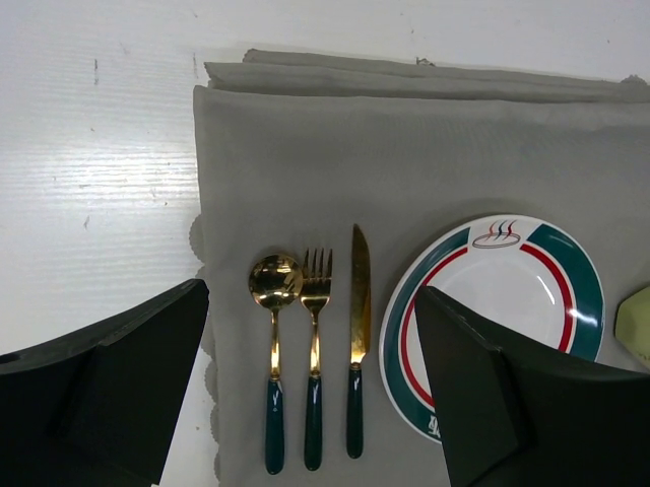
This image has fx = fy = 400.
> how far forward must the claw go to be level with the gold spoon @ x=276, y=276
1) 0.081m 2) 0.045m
1) 0.081m
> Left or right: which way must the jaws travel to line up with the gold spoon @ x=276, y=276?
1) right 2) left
2) left
